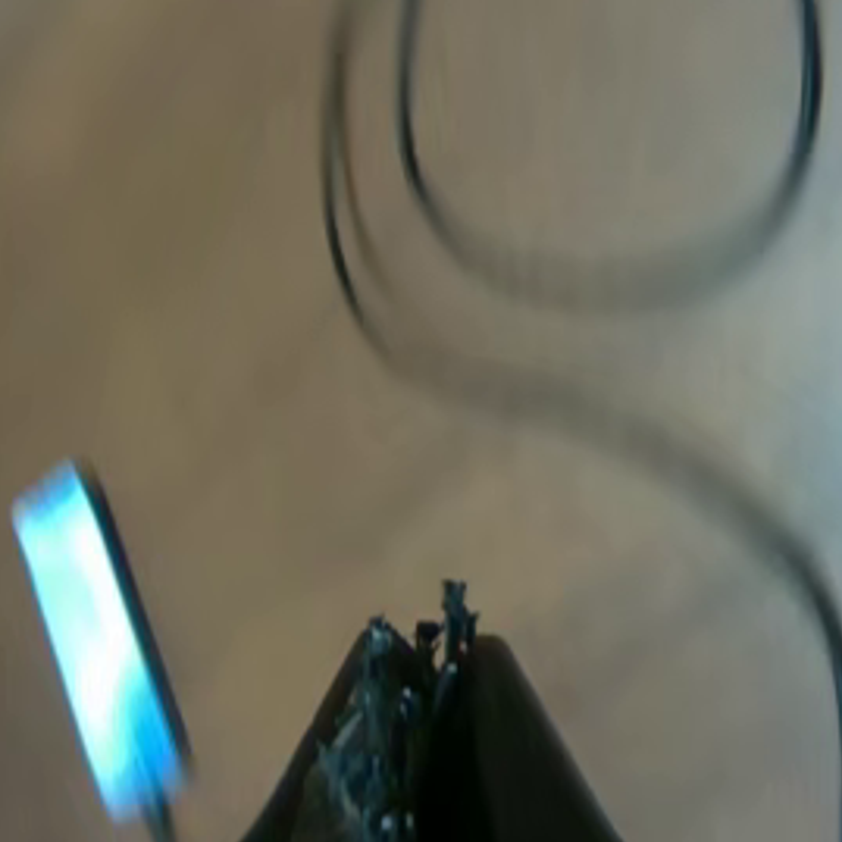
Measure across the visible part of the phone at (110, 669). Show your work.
True size ≈ 18.7 cm
Edge pixels: (46, 476), (157, 808)
Size in the image = √((157 - 46)² + (808 - 476)²) = 350 px
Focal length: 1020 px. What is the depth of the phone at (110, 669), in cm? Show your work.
Depth = focal length × true size / size in the image = 1020 × 18.7 / 350 = 54.5 cm
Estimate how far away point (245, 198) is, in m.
0.480
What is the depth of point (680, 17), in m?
0.351
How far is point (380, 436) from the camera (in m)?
0.427
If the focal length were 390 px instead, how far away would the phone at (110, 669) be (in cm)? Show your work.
Depth = focal length × true size / size in the image = 390 × 18.7 / 350 = 20.8 cm
